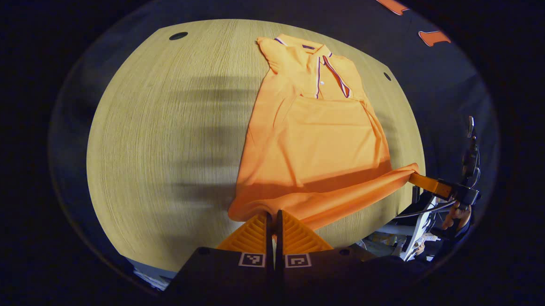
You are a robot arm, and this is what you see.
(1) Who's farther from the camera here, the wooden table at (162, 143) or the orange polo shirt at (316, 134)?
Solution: The orange polo shirt
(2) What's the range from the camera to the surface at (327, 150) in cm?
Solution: Roughly 27.4 cm
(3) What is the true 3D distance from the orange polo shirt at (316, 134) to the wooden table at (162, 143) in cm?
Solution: Roughly 27.9 cm
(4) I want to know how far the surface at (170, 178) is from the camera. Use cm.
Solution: Roughly 19.5 cm
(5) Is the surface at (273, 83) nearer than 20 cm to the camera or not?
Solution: No
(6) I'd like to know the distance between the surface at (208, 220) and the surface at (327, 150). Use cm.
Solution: Roughly 25.5 cm
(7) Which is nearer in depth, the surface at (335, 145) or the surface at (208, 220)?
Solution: The surface at (208, 220)
